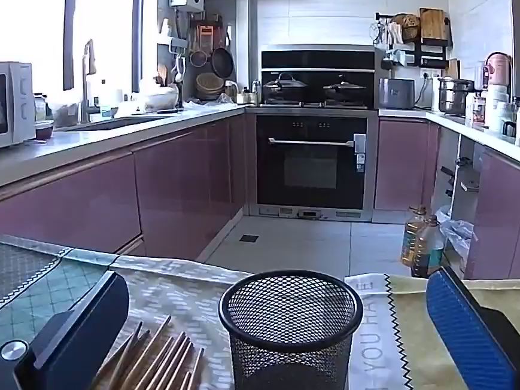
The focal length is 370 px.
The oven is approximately 0.87 metres in width.
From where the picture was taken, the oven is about 2.51 metres away.
